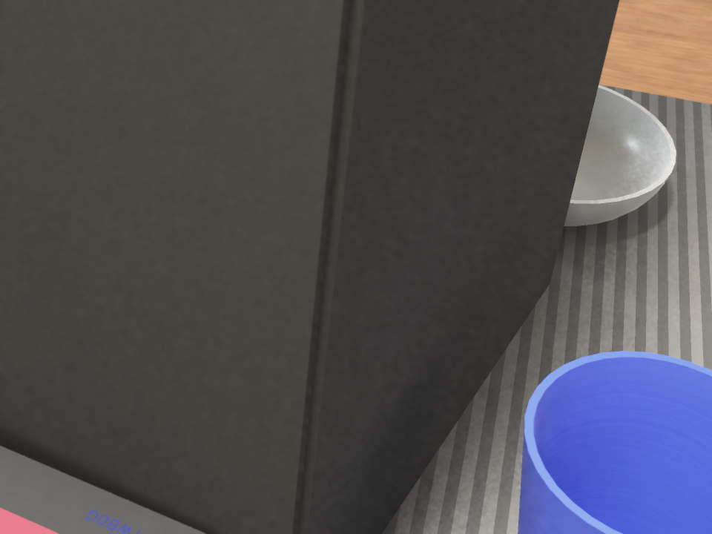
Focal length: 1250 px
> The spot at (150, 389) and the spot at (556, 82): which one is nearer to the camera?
the spot at (150, 389)
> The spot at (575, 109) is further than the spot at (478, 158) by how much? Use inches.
4.5 in
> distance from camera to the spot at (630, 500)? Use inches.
18.5 in
